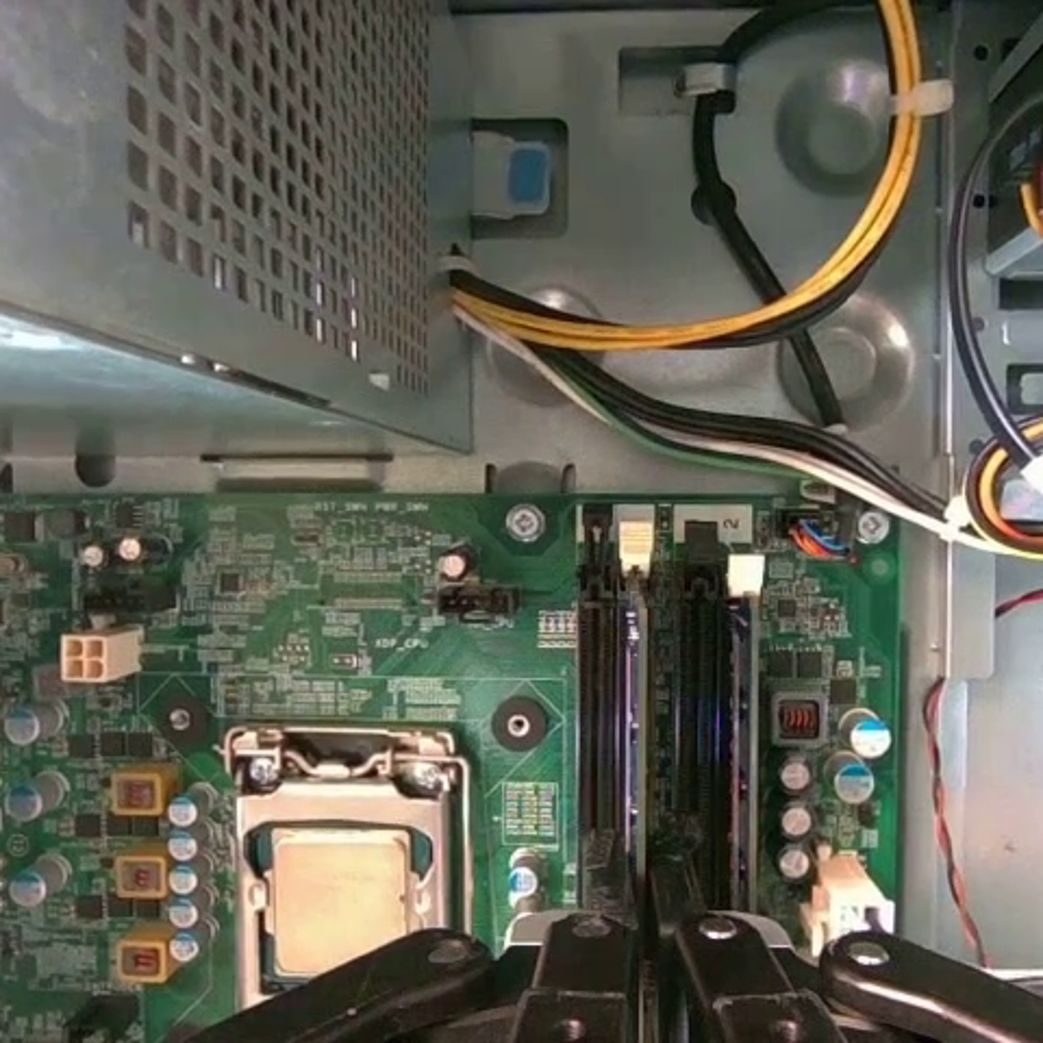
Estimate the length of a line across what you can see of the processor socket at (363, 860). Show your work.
Real size ≈ 5.0 cm
Opposite edges: (235, 868), (471, 855)
Size in the image = √((471 - 235)² + (868 - 855)²) = 236 px
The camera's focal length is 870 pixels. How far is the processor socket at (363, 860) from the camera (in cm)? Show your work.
Depth = focal length × real size / size in the image = 870 × 5.0 / 236 = 18.4 cm
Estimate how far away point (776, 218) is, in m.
0.189
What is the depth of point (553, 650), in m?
0.184
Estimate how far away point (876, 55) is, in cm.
18.6
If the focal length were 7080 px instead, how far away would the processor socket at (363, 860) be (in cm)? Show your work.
Depth = focal length × real size / size in the image = 7080 × 5.0 / 236 = 150.0 cm
